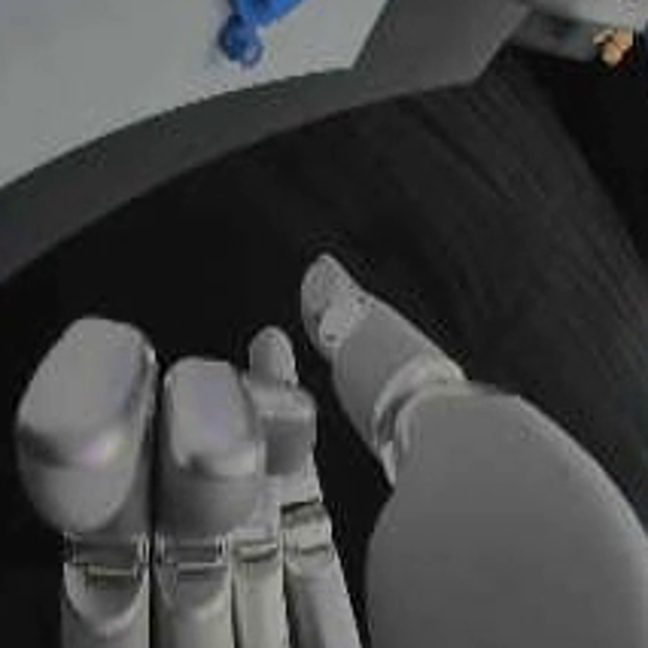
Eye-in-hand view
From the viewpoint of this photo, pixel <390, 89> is 49 centimetres away.
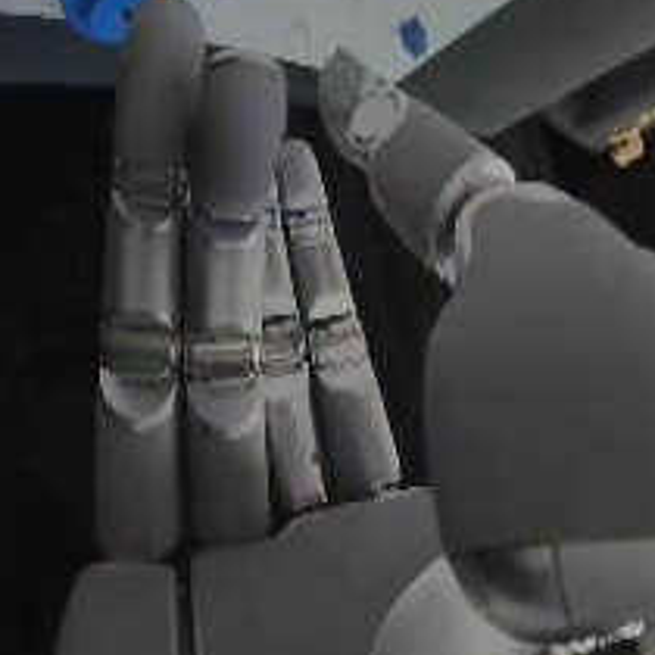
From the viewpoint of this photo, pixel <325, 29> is 27 centimetres away.
